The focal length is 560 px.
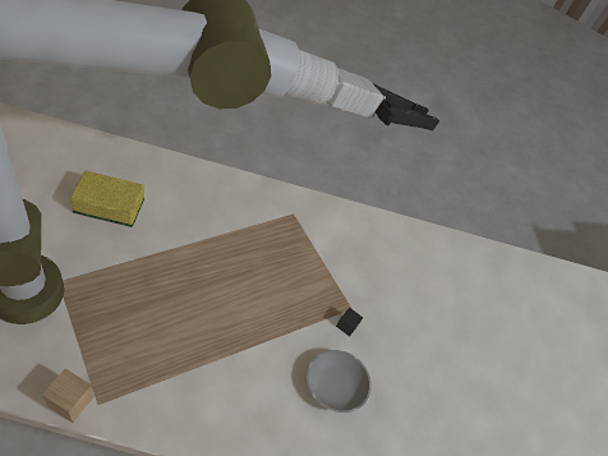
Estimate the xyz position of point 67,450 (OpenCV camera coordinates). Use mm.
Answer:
(-568, 533, 1281)

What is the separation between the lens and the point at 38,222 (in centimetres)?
70.3

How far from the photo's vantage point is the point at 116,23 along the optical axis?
18.87 inches

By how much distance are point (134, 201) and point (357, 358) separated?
16.84 inches

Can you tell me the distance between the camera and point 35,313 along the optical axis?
74.3 centimetres

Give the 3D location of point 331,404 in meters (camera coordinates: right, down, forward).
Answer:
(0.039, 0.249, 0.779)

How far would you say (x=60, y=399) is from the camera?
66.8 centimetres

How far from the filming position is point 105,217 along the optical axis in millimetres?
886

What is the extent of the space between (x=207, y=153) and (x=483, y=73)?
1.416m

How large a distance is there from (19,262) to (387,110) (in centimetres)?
47.3

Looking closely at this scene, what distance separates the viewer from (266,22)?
2545 mm

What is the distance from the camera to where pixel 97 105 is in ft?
6.579

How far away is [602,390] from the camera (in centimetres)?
90.0

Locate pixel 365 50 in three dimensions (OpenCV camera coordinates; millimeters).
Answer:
(277, -800, 2566)

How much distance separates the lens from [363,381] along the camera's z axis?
0.805m

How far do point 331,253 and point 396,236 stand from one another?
133 mm

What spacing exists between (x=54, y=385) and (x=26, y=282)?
0.136 m
